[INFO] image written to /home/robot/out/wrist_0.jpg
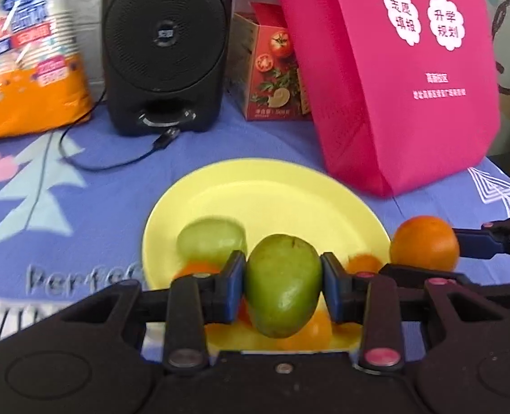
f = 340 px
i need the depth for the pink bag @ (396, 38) ~28.8 cm.
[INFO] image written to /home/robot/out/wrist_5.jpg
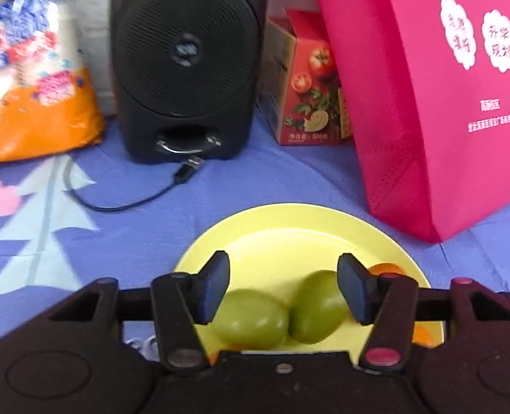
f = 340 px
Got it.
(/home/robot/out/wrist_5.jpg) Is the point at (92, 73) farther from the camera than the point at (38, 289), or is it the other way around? The point at (92, 73).
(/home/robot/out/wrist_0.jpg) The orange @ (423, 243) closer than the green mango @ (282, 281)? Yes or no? No.
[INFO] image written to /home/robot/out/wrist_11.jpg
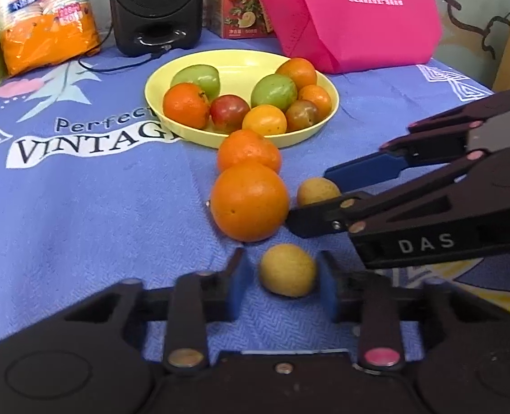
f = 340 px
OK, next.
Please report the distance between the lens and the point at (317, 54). ~35.8 cm.
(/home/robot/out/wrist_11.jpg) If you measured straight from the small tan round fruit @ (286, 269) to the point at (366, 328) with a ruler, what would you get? ~7.7 cm.
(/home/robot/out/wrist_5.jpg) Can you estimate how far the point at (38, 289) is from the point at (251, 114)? ~23.5 cm.
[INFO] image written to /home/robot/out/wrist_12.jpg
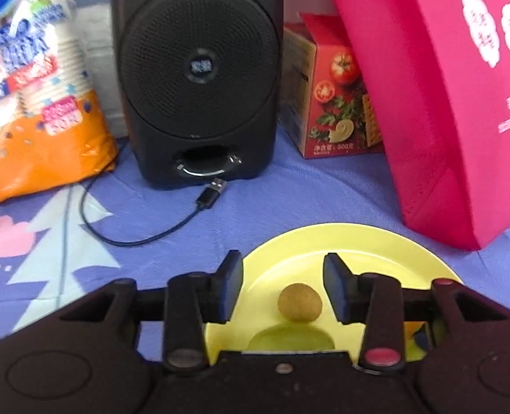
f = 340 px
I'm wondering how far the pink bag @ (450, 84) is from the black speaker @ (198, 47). ~17.7 cm.
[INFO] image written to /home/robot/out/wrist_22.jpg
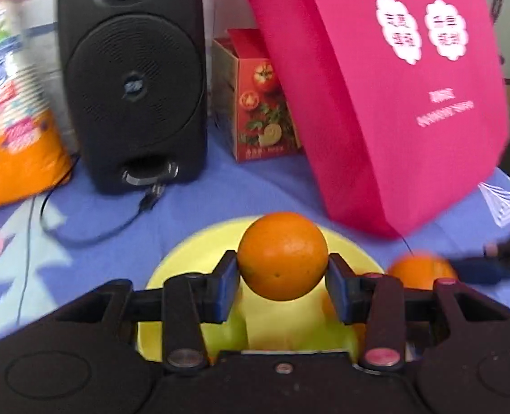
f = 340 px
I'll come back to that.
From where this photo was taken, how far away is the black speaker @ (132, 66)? ~24.2 cm.
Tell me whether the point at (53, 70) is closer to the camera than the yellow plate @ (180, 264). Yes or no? No.
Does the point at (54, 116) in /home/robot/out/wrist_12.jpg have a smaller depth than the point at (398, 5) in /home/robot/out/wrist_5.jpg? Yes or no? No.
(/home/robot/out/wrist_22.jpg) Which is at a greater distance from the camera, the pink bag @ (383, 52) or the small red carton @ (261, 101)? The small red carton.
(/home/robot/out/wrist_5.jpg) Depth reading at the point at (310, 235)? ~26.2 cm.
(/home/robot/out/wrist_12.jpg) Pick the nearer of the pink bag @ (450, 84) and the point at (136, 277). The pink bag @ (450, 84).
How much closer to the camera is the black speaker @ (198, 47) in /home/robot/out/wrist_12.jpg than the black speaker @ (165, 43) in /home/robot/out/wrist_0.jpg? 6.6 cm.
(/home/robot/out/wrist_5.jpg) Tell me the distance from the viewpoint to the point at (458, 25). ~24.2 cm.
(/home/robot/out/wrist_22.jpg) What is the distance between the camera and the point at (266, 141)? ~34.9 cm.
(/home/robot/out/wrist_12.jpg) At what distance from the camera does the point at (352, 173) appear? ~31.1 cm.
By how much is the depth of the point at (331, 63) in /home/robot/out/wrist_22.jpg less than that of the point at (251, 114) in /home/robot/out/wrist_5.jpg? 7.6 cm.
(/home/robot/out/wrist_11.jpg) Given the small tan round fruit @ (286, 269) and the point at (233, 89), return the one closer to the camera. The small tan round fruit @ (286, 269).
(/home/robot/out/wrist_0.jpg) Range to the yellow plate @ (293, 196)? ~30.0 cm.
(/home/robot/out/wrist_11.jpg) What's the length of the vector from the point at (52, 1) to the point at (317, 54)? ~36.9 cm.
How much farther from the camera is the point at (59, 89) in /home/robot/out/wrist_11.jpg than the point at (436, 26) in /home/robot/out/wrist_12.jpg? 14.3 cm.
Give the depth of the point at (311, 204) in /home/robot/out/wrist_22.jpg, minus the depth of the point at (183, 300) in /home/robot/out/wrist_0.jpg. 22.7 cm.
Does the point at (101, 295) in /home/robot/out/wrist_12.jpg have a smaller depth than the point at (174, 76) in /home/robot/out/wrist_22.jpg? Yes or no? Yes.
